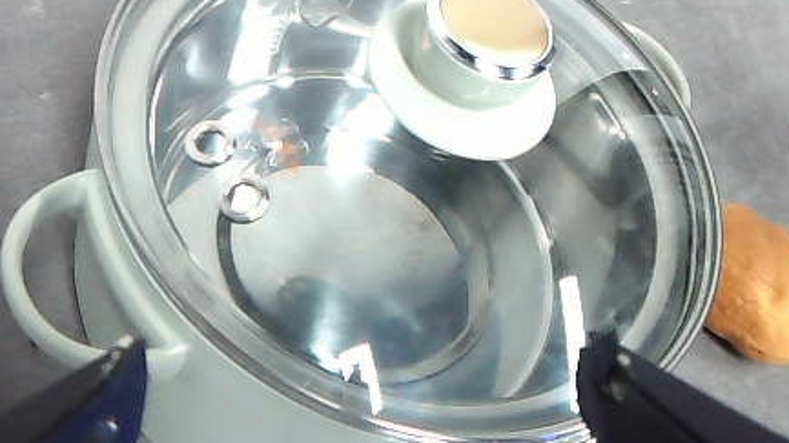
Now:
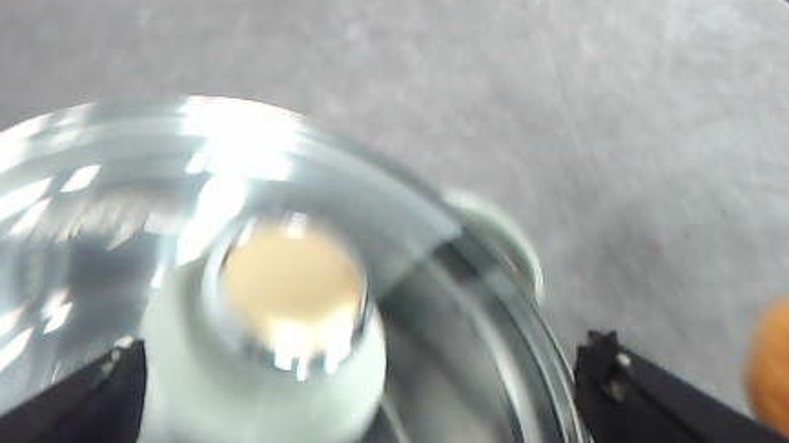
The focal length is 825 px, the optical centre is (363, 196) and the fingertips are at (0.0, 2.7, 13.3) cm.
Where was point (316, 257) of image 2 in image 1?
[514, 7]
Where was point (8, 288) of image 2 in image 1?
[266, 31]
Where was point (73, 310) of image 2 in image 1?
[295, 82]
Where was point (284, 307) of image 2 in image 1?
[484, 38]
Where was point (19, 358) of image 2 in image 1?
[262, 99]
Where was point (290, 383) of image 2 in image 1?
[479, 99]
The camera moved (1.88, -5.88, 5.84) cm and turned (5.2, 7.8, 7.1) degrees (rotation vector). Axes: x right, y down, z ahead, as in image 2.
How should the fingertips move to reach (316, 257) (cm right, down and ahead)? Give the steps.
Same point in image 1: (514, 7)
Lens distortion: small
Corrected for the turn = (514, 7) rotated by (-5.2, -7.8, -7.1) degrees = (380, 77)
Disparity in y = 77 − 257 = -180 px
Pixels from centre = 77 − 196 = -119 px
Depth = (focal length × move down − pixels from centre × move ahead) ÷ disparity = (825 × (-5.88) − (-119) × 5.84) ÷ (-180) = (-4851 − (-694.96)) ÷ (-180) = -4156.04 ÷ (-180) = 23.1 cm
Right of the camera = (x − centre x) × depth ÷ focal length = (316 − 363) × 23.1 ÷ 825 = -1.3 cm
Down from the camera = (y − centre y) × depth ÷ focal length = (257 − 196) × 23.1 ÷ 825 = 1.7 cm
Offset = (right, down, depth) − fingertips = (-1.3, 1.7, 23.1) − (0.0, 2.7, 13.3) = (-1.3, -1.0, 9.8) cm
Is that point where the fingertips would close? no
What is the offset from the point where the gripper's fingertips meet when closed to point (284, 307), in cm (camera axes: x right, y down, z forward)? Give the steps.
Same point in image 1: (484, 38)
Lens distortion: small
Corrected for the turn = (484, 38) rotated by (-5.2, -7.8, -7.1) degrees = (355, 109)
Disparity in y = 109 − 307 = -198 px
Pixels from centre = 109 − 196 = -87 px
Depth = (focal length × move down − pixels from centre × move ahead) ÷ disparity = (825 × (-5.88) − (-87) × 5.84) ÷ (-198) = (-4851 − (-508.08)) ÷ (-198) = -4342.92 ÷ (-198) = 21.9 cm
Right of the camera = (x − centre x) × depth ÷ focal length = (284 − 363) × 21.9 ÷ 825 = -2.1 cm
Down from the camera = (y − centre y) × depth ÷ focal length = (307 − 196) × 21.9 ÷ 825 = 2.9 cm
Offset = (right, down, depth) − fingertips = (-2.1, 2.9, 21.9) − (0.0, 2.7, 13.3) = (-2.1, 0.2, 8.6) cm
Is that point where the fingertips would close? no
